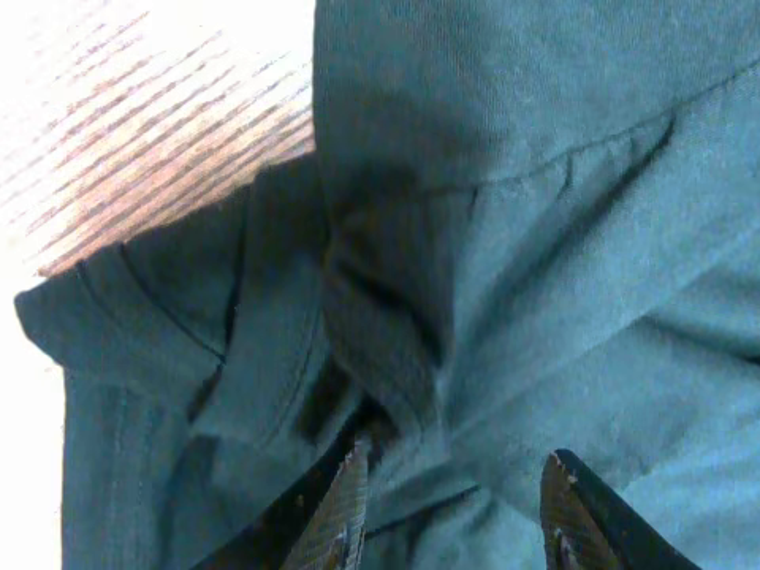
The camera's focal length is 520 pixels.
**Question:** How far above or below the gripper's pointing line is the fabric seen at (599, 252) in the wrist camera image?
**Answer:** Approximately 1.7 cm up.

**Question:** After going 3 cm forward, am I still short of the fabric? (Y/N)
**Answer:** Y

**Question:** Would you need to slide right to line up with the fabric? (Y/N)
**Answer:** Y

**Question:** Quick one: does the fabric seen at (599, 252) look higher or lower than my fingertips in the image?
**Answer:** In the image, the fabric seen at (599, 252) appears higher than the fingertips.

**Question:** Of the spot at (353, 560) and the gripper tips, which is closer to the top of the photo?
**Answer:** The gripper tips are closer to the top edge than the spot at (353, 560).

